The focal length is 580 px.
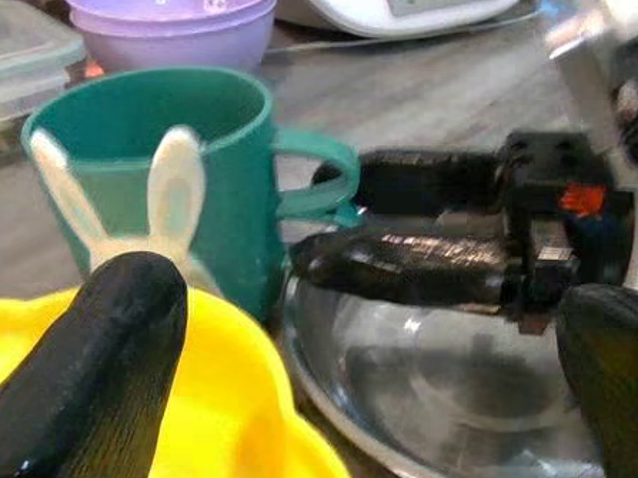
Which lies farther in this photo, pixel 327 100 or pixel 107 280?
pixel 327 100

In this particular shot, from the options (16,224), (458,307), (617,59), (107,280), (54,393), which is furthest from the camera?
(16,224)

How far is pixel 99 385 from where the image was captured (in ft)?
0.209

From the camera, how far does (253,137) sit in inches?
6.72

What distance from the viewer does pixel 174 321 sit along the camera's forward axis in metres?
0.090

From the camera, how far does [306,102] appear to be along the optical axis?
0.407 metres

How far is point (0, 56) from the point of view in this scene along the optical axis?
0.330 meters

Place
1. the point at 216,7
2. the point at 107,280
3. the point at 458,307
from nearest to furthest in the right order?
1. the point at 107,280
2. the point at 458,307
3. the point at 216,7

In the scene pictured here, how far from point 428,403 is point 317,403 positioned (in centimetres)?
4.3

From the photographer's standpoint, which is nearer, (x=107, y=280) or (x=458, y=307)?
(x=107, y=280)

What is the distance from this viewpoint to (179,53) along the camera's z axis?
35.9 centimetres

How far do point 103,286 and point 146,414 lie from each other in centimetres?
1.9

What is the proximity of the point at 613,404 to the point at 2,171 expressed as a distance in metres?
0.343

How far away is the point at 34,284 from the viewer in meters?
0.254

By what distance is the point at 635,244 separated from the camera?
15.7 cm

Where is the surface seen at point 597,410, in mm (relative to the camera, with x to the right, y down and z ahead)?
(43, 26, 87)

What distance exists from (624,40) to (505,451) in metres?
0.122

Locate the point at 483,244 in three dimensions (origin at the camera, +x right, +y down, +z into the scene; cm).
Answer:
(4.8, 0.2, 16.8)

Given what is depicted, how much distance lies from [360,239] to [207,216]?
4.6 cm

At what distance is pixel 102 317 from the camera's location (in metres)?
0.073

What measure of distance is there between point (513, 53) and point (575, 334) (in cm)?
43.6

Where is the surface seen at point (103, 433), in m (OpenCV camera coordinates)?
(-0.024, 0.022, 0.065)

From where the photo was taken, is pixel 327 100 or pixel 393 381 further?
pixel 327 100
